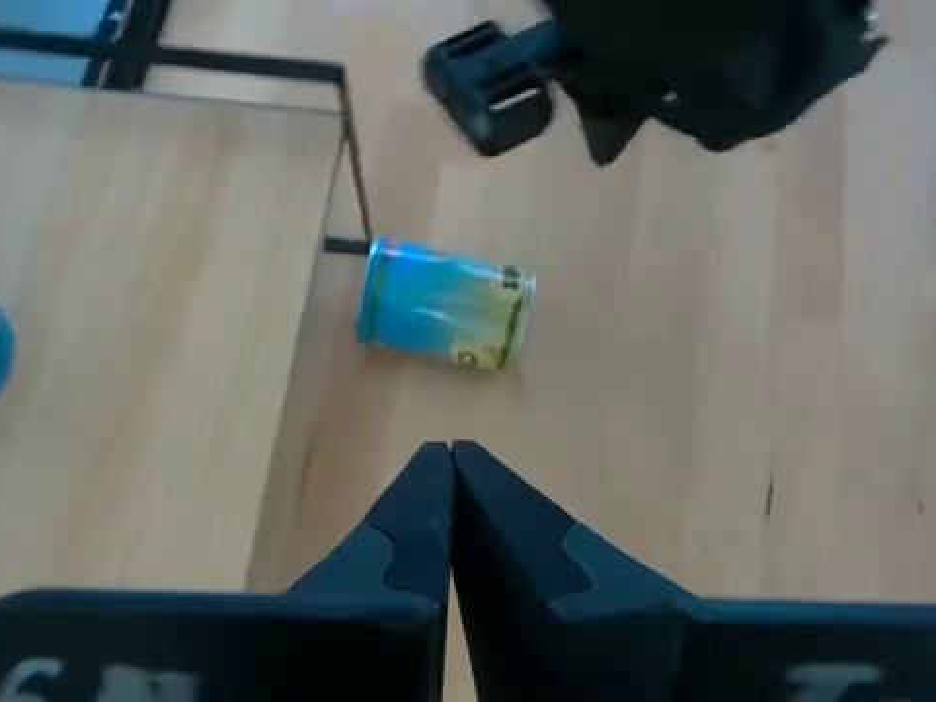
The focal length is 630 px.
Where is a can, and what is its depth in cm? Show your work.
Pixel: (447, 303)
Endpoints: (363, 288), (527, 324)
Apparent span = √((527 − 363)² + (324 − 288)²) = 168 px
True span ≈ 9.8 cm
Depth = focal length × true span ÷ apparent span = 630 × 9.8 ÷ 168 = 36.8 cm
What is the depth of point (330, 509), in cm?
39.9
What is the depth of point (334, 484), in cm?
40.3
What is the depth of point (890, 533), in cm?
37.9
